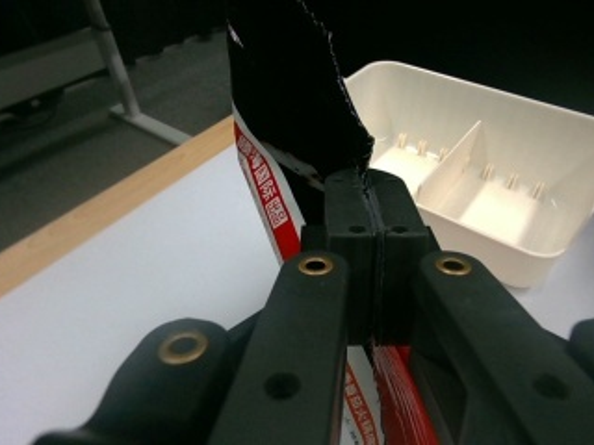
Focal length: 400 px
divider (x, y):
455,160
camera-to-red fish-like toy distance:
no red fish-like toy in this image
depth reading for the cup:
can't see any cup
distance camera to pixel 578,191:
32.2 centimetres
